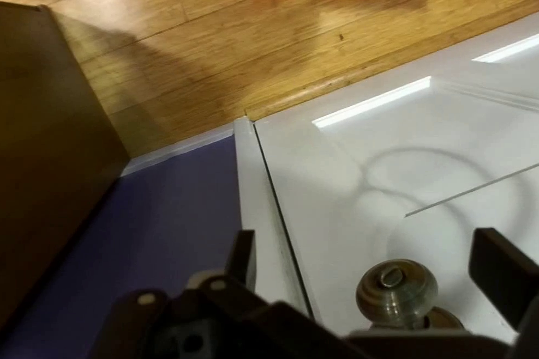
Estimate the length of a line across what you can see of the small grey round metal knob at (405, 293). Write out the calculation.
Physical size ~ 4.8 cm
Endpoints: (357, 289), (435, 296)
Size in pixels = sqrt((435 - 357)**2 + (296 - 289)**2) = 78 px
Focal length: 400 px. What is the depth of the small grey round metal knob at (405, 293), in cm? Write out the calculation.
Distance from the camera = focal length * physical size / size in pixels = 400 * 4.8 / 78 = 24.6 cm
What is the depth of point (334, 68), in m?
1.070
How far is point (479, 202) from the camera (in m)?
0.400
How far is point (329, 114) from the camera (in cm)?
88.6
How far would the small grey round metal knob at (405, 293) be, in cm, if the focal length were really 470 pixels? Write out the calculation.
Distance from the camera = focal length * physical size / size in pixels = 470 * 4.8 / 78 = 28.9 cm
